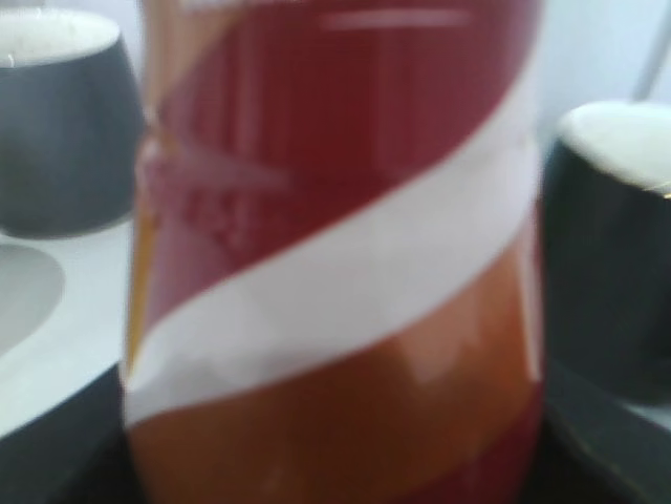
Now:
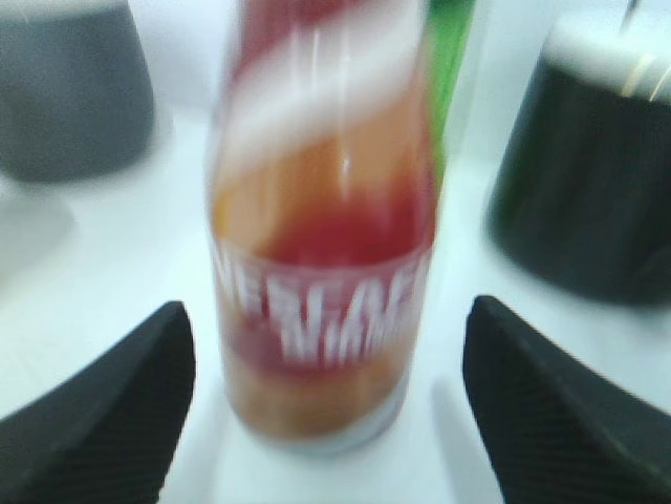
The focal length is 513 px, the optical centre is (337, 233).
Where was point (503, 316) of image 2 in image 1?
on the gripper
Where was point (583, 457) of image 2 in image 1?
on the gripper
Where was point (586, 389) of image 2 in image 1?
on the gripper
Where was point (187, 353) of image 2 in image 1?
on the gripper
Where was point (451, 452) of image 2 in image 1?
out of view
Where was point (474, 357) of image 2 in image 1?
on the gripper
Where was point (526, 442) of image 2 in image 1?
on the gripper
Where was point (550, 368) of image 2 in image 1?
on the gripper
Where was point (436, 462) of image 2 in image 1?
out of view
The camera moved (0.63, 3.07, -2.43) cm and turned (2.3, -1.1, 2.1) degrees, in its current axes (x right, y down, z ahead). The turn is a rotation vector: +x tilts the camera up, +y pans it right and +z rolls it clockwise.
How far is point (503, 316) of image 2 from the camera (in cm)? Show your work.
In image 1: it moves with the camera, so can't triangulate
Estimated depth ~ 10.6 cm
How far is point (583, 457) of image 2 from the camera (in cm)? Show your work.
In image 1: it moves with the camera, so can't triangulate
Estimated depth ~ 7.3 cm
